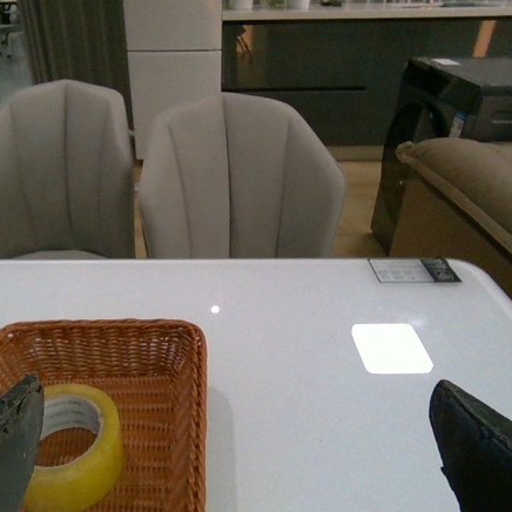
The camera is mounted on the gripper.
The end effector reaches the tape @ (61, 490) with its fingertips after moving 124mm left, 274mm down and 177mm forward.
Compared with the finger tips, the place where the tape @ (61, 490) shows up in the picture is lower.
